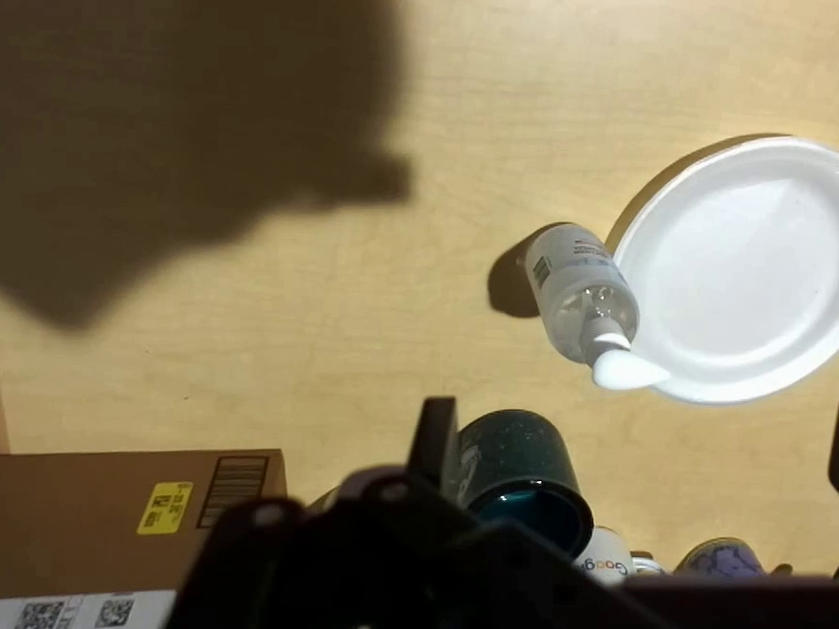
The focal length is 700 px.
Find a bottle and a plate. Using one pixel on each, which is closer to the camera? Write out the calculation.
Bottle: pixel (580, 287), depth ≈ 41.0 cm
Plate: pixel (754, 249), depth ≈ 52.0 cm
Comparison: 41.0 < 52.0
Answer: bottle
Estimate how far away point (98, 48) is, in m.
0.394
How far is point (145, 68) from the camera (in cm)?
40.3
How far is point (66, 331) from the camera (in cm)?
48.0
